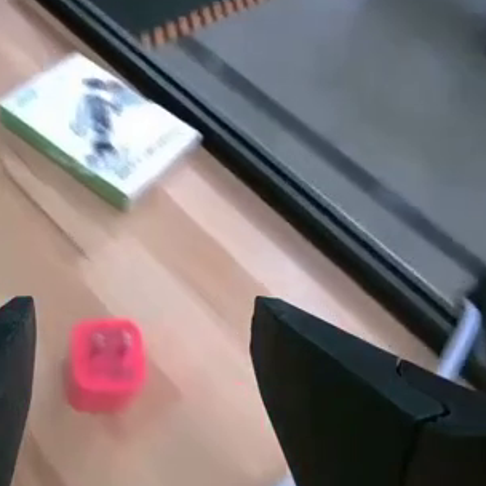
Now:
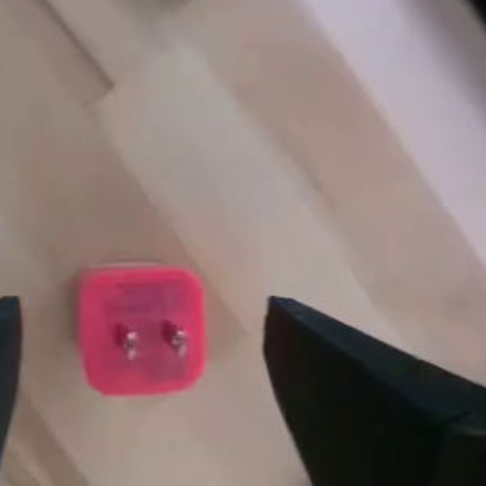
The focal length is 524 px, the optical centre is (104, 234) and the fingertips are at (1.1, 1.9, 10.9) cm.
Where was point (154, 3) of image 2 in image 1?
[107, 215]
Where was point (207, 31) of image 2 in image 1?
[138, 228]
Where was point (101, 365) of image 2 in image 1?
[81, 371]
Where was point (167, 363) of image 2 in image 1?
[122, 368]
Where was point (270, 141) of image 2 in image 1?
[182, 283]
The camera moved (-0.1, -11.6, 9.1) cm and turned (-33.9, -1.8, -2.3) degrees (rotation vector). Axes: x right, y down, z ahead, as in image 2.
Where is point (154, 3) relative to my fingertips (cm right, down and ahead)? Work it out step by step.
Match in image 1: (107, 215)
Lens distortion: small
Corrected for the turn = (107, 215) rotated by (33.9, 1.8, 2.3) degrees = (135, -146)
Shift in y = -146 - 3 = -149 px
Pixels from centre = -146 - 234 = -380 px
Depth = (focal length * move down - pixels from centre * move ahead) / shift = (524 * (-11.6) - (-380) * 9.1) / (-149) = (-6078.4 - (-3458)) / (-149) = -2620.4 / (-149) = 17.6 cm
Right of the camera = (x - centre x) * depth / focal length = (154 - 104) * 17.6 / 524 = 1.7 cm
Down from the camera = (y - centre y) * depth / focal length = (3 - 234) * 17.6 / 524 = -7.8 cm
From the fingertips = (right, down, depth) - fingertips = (1.7, -7.8, 17.6) - (1.1, 1.9, 10.9) = (0.6, -9.7, 6.7) cm
Is that point where the fingertips would close? no
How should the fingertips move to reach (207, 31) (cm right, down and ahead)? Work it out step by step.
Match in image 1: (138, 228)
Lens distortion: small
Corrected for the turn = (138, 228) rotated by (33.9, 1.8, 2.3) degrees = (172, -125)
Shift in y = -125 - 31 = -156 px
Pixels from centre = -125 - 234 = -359 px
Depth = (focal length * move down - pixels from centre * move ahead) / shift = (524 * (-11.6) - (-359) * 9.1) / (-156) = (-6078.4 - (-3266.9)) / (-156) = -2811.5 / (-156) = 18.0 cm
Right of the camera = (x - centre x) * depth / focal length = (207 - 104) * 18.0 / 524 = 3.5 cm
Down from the camera = (y - centre y) * depth / focal length = (31 - 234) * 18.0 / 524 = -7.0 cm
From the fingertips = (right, down, depth) - fingertips = (3.5, -7.0, 18.0) - (1.1, 1.9, 10.9) = (2.4, -8.9, 7.1) cm
Is that point where the fingertips would close? no
